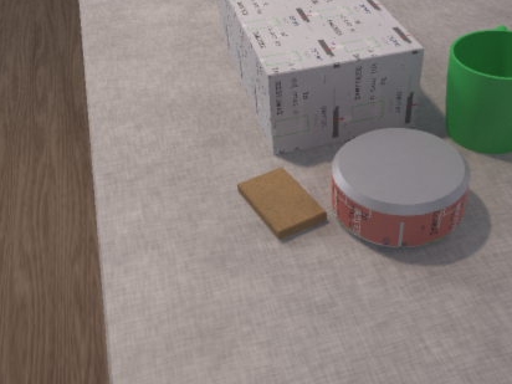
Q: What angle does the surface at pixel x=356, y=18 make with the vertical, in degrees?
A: 90°
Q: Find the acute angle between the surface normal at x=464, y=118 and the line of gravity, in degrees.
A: 84°
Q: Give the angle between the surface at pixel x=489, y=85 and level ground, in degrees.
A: 89°
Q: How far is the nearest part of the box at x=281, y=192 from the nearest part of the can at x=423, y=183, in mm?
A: 5mm
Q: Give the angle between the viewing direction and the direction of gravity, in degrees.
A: 50°
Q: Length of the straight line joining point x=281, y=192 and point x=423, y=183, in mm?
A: 94mm
